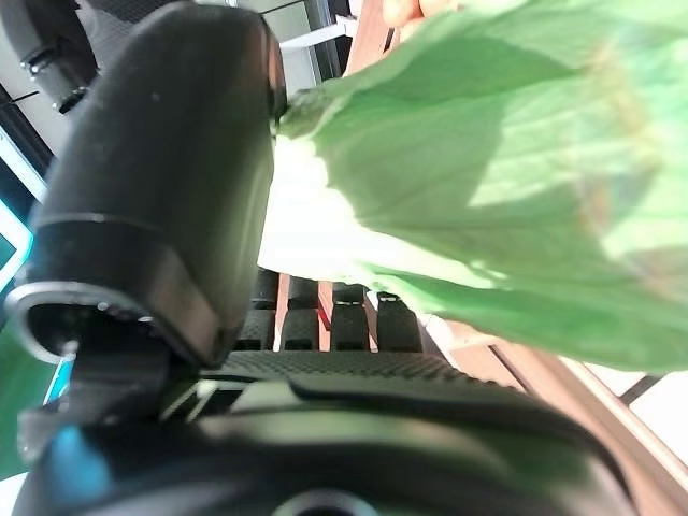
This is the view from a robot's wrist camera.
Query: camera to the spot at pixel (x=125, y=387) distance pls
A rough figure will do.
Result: 2 in.
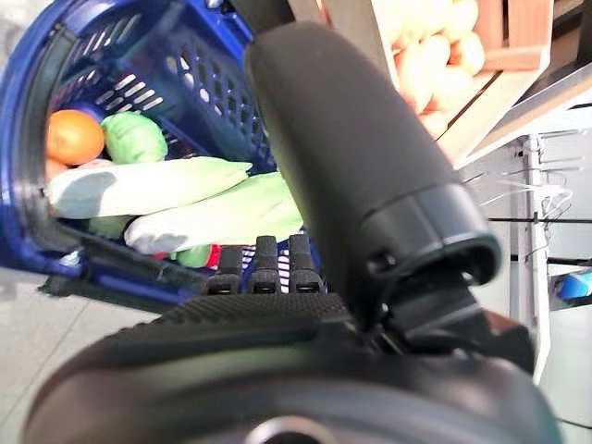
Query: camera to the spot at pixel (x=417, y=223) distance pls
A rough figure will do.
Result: 2 in.
